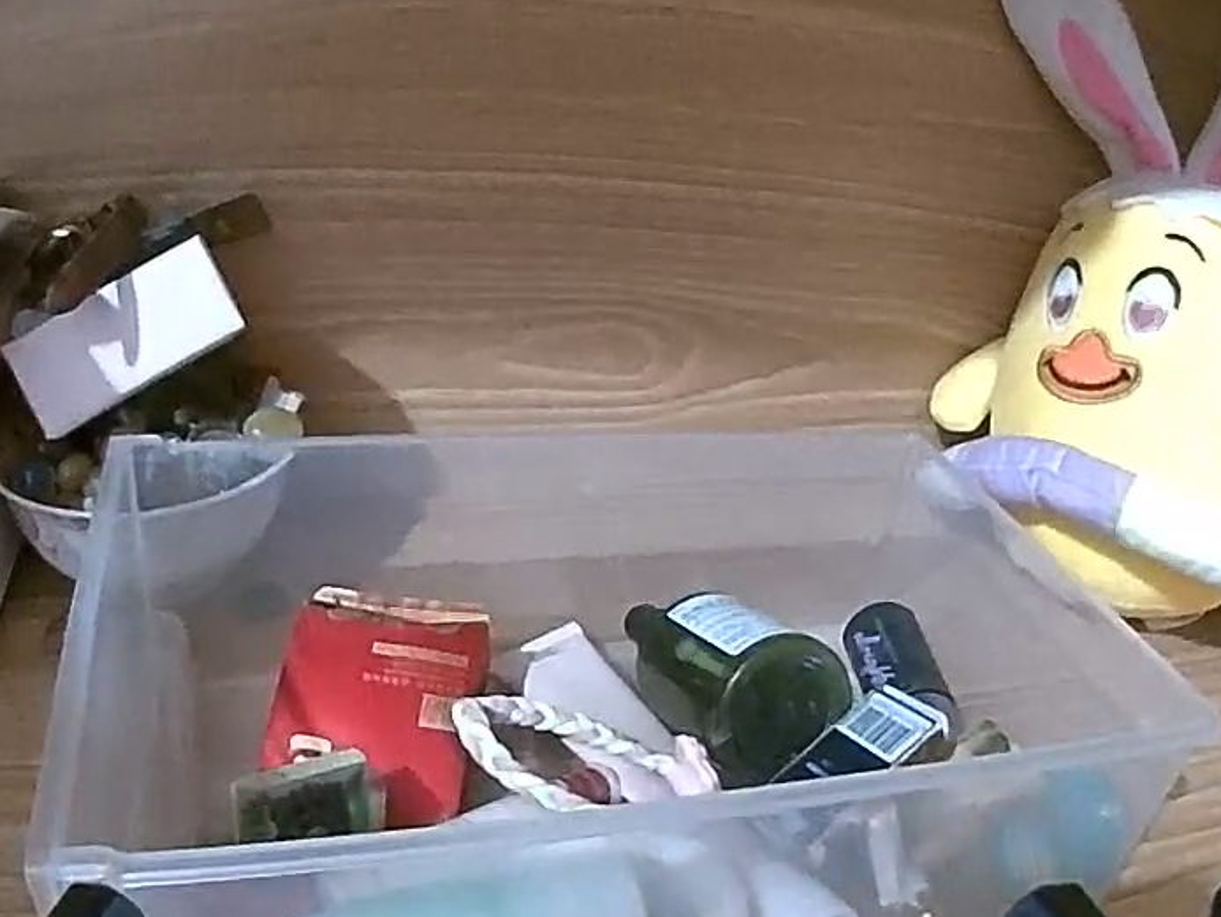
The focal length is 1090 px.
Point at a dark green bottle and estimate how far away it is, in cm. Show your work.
Location: (718, 669)
Edges: (674, 725), (777, 622)
Size in pixels = √((777 − 674)² + (725 − 622)²) = 146 px
Real size ≈ 3.9 cm
Distance = focal length × real size / size in pixels = 1090 × 3.9 / 146 = 29.1 cm
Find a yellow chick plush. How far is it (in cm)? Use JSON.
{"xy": [1158, 398], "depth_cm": 34.4}
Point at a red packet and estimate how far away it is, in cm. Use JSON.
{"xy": [377, 669], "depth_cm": 29.0}
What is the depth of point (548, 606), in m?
0.35
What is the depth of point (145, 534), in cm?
29.9
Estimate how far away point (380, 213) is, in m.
0.38
